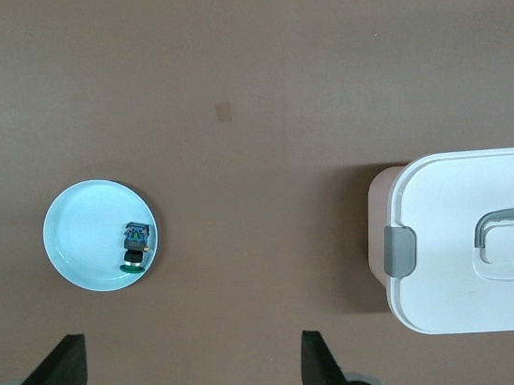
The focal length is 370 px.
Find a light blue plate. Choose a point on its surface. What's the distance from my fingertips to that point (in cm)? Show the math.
Where the fingertips would meet: pixel (196, 338), depth ≈ 16.4 cm
Light blue plate: pixel (87, 218), depth ≈ 60.1 cm
Forward = object depth − fingertip depth = 60.1 − 16.4 = 43.7 cm
Right of the fingertips ≈ -20.7 cm
Down from the fingertips ≈ -3.4 cm
Distance = √(forward² + right² + down²) = √(43.7² + (-20.7)² + (-3.4)²) = 48.5 cm
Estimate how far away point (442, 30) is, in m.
0.565
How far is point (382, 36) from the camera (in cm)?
56.5
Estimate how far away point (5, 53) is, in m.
0.566
